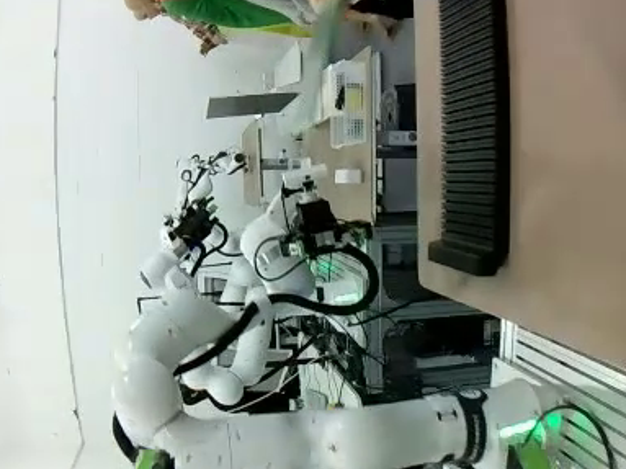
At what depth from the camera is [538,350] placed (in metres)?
0.960

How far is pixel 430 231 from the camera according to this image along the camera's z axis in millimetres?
1044

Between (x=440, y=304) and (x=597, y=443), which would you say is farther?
(x=440, y=304)

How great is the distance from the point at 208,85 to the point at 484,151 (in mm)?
4704

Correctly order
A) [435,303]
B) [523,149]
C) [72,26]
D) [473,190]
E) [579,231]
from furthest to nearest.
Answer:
[72,26], [435,303], [473,190], [523,149], [579,231]

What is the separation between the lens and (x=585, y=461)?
0.812 meters

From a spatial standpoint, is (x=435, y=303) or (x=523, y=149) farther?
(x=435, y=303)

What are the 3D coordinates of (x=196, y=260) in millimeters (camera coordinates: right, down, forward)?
(-397, 86, 1985)

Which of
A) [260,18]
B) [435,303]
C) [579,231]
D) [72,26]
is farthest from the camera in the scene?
[72,26]

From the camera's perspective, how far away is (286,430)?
35.19 inches

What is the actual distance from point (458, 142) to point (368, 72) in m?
1.082

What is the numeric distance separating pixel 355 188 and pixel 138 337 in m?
1.313

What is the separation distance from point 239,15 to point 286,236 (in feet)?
9.570

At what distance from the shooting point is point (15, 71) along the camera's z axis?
462.8 centimetres

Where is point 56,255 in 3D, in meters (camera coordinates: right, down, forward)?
(-2.300, 0.155, 4.940)

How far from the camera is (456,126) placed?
0.889 meters

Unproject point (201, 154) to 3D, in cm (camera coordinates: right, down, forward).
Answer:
(-100.5, -73.5, 525.4)

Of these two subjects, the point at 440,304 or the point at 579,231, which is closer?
the point at 579,231

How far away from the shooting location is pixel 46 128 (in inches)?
188.38

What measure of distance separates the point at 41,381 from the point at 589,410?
17.237 ft

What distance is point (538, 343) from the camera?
0.969 metres

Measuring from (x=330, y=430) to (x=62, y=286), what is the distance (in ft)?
15.428

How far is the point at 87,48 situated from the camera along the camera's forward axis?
4.806m
